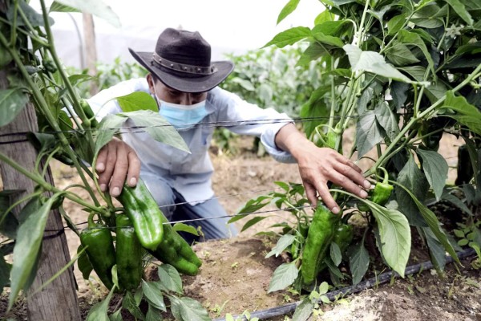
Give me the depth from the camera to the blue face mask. 1.85m
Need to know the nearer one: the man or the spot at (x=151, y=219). the spot at (x=151, y=219)
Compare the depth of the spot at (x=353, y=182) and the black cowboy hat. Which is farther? the black cowboy hat
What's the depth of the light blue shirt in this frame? 2.06m
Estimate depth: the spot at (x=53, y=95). 1.33m
